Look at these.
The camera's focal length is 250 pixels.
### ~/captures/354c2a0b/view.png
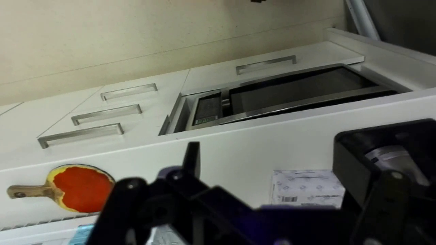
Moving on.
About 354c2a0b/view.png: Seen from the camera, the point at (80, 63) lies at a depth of 1402 mm.
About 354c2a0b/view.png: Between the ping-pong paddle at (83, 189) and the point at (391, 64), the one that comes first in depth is the ping-pong paddle at (83, 189).
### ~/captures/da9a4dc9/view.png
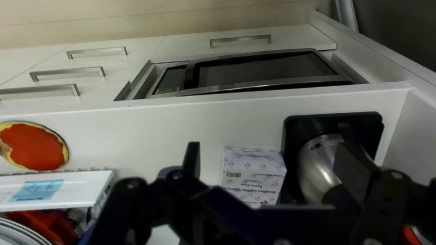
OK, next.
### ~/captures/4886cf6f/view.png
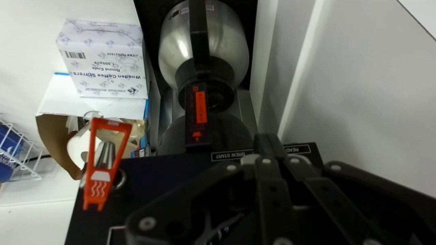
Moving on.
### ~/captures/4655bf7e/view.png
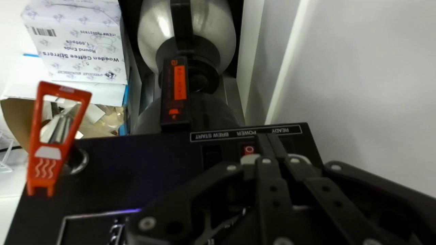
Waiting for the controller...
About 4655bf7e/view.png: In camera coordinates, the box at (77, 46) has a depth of 438 mm.
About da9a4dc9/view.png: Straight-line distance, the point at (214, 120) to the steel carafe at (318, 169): 250 mm.
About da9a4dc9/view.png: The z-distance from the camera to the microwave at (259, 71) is 769 mm.
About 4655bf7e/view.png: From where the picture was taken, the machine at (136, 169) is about 182 mm away.
